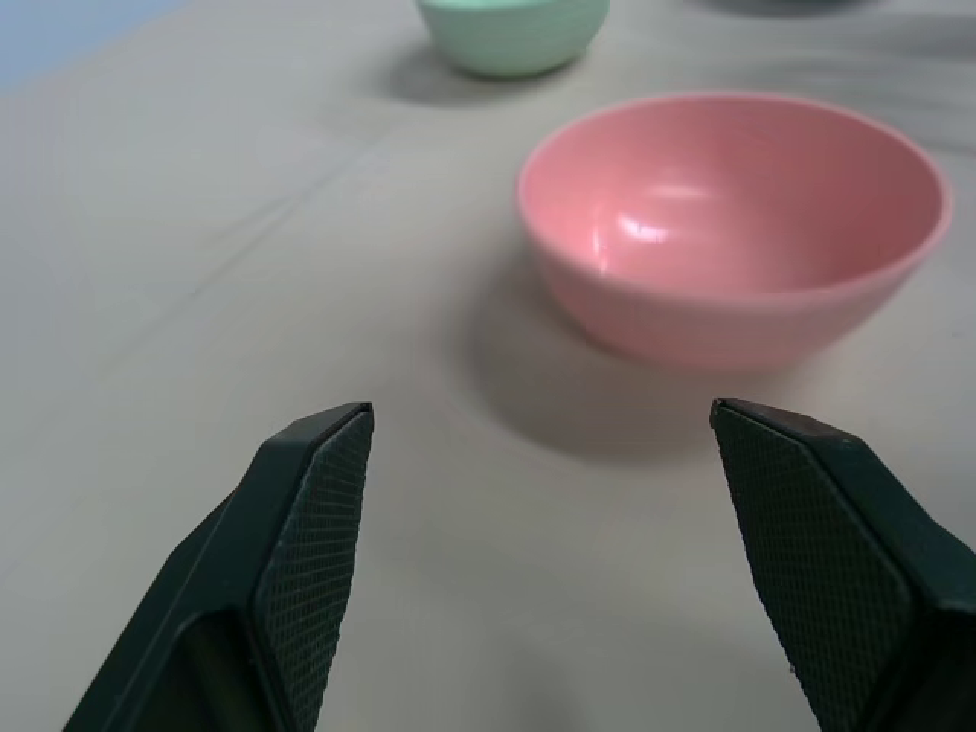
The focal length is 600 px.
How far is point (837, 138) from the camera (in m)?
0.216
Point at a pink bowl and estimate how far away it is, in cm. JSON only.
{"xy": [731, 218], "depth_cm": 24.5}
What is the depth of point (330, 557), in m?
0.078
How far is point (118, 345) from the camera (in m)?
0.261
